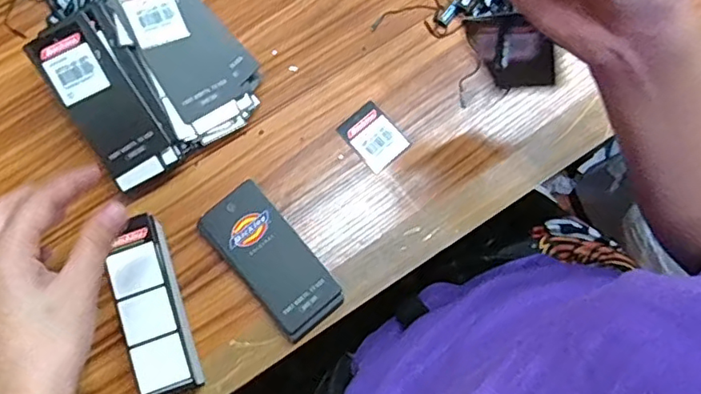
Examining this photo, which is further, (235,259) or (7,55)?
(7,55)

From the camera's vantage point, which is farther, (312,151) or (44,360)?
(312,151)

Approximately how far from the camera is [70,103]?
398 millimetres

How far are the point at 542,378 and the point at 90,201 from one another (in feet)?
1.119

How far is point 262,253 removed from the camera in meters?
0.409

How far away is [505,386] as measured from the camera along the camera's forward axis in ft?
0.964

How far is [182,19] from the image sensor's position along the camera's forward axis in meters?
0.408

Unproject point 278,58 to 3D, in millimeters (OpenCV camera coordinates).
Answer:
(-58, -113, 457)

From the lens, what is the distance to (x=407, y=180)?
17.16 inches

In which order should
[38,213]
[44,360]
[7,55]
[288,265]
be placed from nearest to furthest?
[44,360], [38,213], [288,265], [7,55]

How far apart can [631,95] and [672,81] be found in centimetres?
1.9

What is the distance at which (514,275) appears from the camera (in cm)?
45.0

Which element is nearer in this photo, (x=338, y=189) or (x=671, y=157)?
(x=671, y=157)

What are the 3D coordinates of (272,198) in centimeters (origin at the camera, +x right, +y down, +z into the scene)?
(-6.0, 0.1, 43.0)

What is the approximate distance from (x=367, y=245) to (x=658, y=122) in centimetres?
21.1

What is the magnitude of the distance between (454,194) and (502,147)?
5.5cm

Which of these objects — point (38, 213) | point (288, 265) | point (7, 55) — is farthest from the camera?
point (7, 55)

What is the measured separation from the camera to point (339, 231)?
0.426 m

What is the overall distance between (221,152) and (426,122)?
0.164 meters

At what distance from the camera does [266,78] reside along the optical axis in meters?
0.452

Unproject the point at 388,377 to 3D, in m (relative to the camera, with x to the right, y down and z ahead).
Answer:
(0.027, 0.130, 0.404)

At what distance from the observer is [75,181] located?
1.072 feet

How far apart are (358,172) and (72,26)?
227mm
